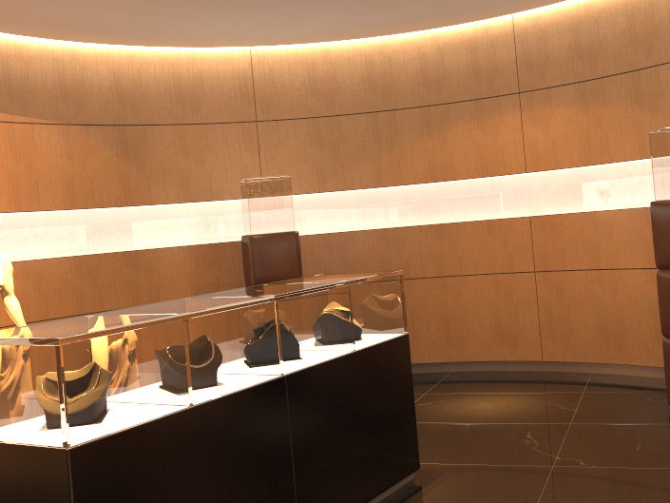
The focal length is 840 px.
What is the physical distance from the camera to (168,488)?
326cm

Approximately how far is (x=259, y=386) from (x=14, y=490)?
1.11 metres

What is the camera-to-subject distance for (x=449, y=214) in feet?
26.7

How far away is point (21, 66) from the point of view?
279 inches

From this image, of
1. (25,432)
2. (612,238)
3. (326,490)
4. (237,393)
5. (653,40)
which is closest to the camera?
(25,432)

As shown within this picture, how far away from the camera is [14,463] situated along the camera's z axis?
3029 mm

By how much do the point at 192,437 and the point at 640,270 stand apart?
4910mm

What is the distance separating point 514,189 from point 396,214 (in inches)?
46.2

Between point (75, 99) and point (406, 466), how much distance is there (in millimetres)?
4523

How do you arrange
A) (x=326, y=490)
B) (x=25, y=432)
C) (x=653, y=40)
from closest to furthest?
(x=25, y=432)
(x=326, y=490)
(x=653, y=40)

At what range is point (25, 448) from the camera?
2994mm

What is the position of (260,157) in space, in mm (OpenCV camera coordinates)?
(-724, -921, 8222)

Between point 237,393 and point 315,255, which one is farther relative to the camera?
point 315,255

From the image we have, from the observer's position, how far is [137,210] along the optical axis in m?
7.77

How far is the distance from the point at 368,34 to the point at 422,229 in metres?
1.95

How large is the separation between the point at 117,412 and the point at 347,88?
5704 mm

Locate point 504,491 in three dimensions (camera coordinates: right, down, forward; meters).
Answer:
(0.92, 1.30, 4.64)

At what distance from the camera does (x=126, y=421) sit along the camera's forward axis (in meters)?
3.11

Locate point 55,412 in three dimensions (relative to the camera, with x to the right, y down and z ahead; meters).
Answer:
(-0.95, 0.54, 2.91)

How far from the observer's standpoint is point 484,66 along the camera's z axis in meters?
7.89

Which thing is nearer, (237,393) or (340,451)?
(237,393)

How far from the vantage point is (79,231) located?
24.4 ft

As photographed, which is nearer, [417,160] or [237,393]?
[237,393]
